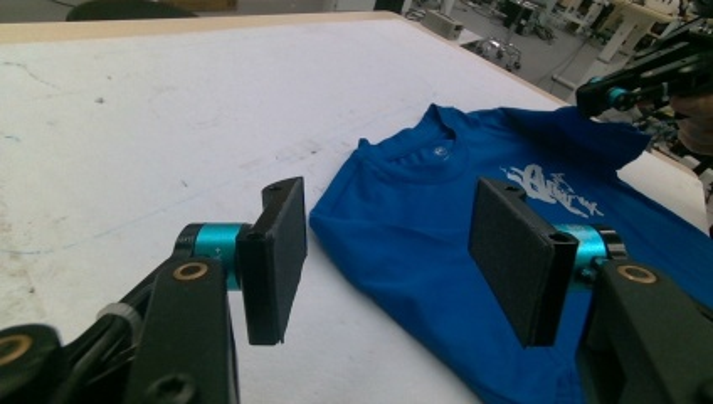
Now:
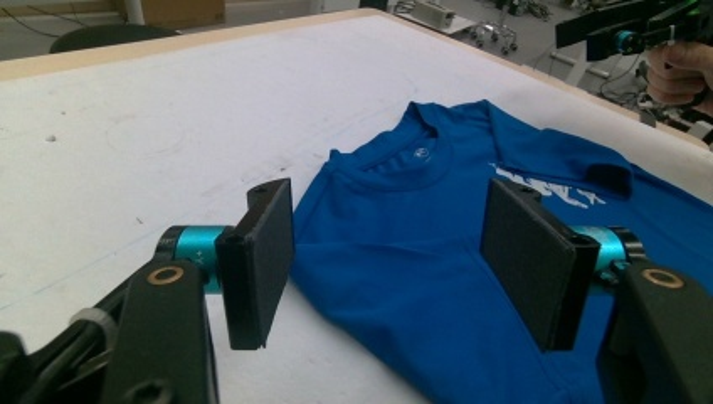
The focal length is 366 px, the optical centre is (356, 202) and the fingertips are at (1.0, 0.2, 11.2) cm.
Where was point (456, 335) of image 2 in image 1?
[470, 312]
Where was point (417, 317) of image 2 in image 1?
[437, 293]
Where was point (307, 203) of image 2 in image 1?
[337, 185]
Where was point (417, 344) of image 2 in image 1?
[437, 315]
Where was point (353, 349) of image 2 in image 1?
[379, 315]
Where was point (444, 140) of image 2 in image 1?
[461, 142]
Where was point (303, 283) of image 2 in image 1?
[335, 255]
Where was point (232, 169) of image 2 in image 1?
[267, 147]
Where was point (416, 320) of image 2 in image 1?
[436, 296]
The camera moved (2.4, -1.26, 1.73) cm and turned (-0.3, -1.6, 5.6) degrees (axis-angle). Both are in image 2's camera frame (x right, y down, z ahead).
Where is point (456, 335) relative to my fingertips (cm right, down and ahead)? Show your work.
In image 1: (470, 312)
Lens distortion: small
Without the rotation = (470, 312) rotated by (0.3, 1.6, -5.6) degrees = (491, 299)
Disparity in y = 299 - 335 = -36 px
Pixels from centre = 299 - 202 = 97 px
Depth = (focal length * move down - pixels from centre * move ahead) / disparity = (366 * (-1.26) - 97 * 1.73) / (-36) = (-461.16 - 167.81) / (-36) = -628.97 / (-36) = 17.5 cm
Right of the camera = (x - centre x) * depth / focal length = (456 - 356) * 17.5 / 366 = 4.8 cm
Down from the camera = (y - centre y) * depth / focal length = (335 - 202) * 17.5 / 366 = 6.4 cm
Offset = (right, down, depth) - fingertips = (4.8, 6.4, 17.5) - (1.0, 0.2, 11.2) = (3.8, 6.2, 6.3) cm
Between the fingers? no
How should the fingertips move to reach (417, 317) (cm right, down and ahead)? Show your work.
In image 1: (437, 293)
Lens distortion: small
Without the rotation = (437, 293) rotated by (0.3, 1.6, -5.6) degrees = (456, 283)
Disparity in x = 456 - 417 = 39 px
Pixels from centre = 456 - 356 = 100 px
Depth = (focal length * move right - pixels from centre * move ahead) / disparity = (366 * 2.4 - 100 * 1.73) / 39 = (878.4 - 173) / 39 = 705.4 / 39 = 18.1 cm
Right of the camera = (x - centre x) * depth / focal length = (417 - 356) * 18.1 / 366 = 3.0 cm
Down from the camera = (y - centre y) * depth / focal length = (317 - 202) * 18.1 / 366 = 5.7 cm
Offset = (right, down, depth) - fingertips = (3.0, 5.7, 18.1) - (1.0, 0.2, 11.2) = (2.0, 5.5, 6.9) cm
Between the fingers? no
